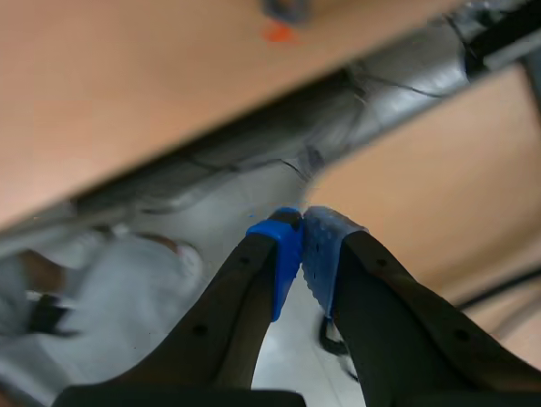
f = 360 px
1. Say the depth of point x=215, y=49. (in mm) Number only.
352
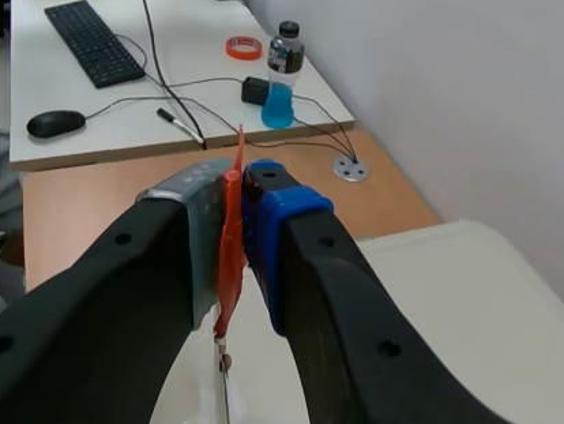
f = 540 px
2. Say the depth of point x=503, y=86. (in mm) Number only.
783
